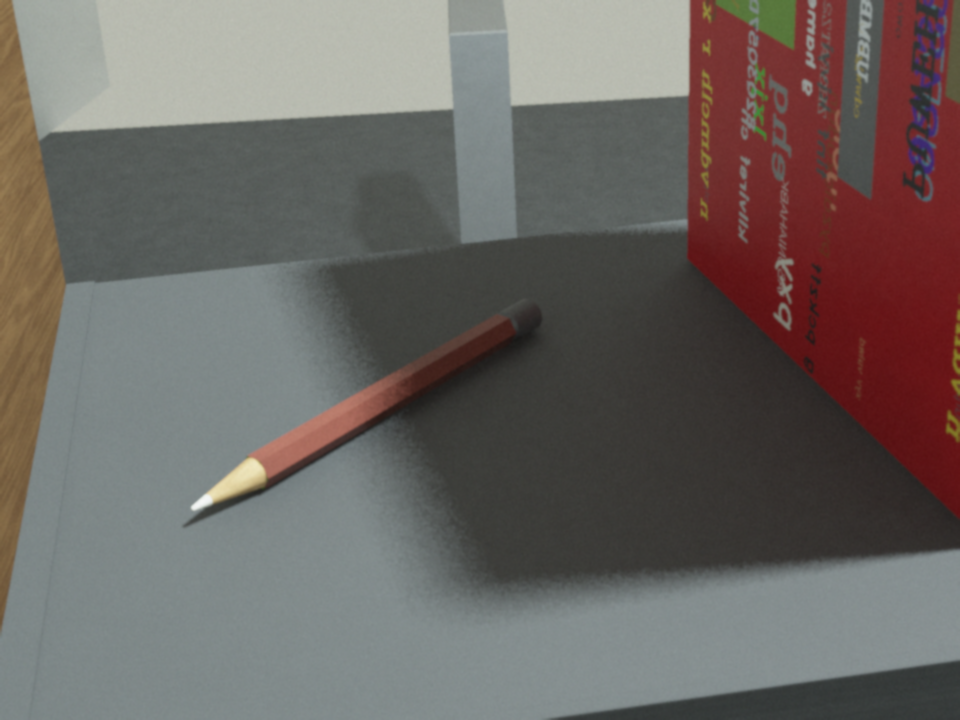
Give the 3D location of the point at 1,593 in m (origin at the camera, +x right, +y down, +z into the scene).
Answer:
(-0.751, 0.366, 2.507)

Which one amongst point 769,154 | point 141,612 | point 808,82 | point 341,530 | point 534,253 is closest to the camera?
point 141,612

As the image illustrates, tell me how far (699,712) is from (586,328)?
156 mm

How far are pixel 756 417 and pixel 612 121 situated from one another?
457.0cm

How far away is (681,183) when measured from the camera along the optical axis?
439.8 centimetres

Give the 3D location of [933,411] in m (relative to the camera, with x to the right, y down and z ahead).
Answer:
(0.098, 0.011, 0.346)

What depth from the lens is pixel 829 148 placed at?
371mm

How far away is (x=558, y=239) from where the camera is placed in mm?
491

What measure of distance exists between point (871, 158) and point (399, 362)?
0.447 ft

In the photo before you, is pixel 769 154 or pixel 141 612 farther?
pixel 769 154

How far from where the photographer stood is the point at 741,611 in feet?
1.05

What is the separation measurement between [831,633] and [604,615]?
0.146ft

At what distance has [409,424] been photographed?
1.291ft

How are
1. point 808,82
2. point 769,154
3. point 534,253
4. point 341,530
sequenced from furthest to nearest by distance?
1. point 534,253
2. point 769,154
3. point 808,82
4. point 341,530

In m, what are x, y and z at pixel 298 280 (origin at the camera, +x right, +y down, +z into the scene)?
(-0.054, -0.024, 0.473)

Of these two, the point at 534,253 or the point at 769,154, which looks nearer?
the point at 769,154

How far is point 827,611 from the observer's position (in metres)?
0.32

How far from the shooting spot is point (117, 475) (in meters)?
0.38

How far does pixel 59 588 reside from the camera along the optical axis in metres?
0.34

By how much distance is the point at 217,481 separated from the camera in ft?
1.23

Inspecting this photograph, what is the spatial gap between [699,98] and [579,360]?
0.08 meters

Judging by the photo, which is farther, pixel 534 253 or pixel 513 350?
pixel 534 253

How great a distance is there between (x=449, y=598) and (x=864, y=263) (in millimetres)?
123
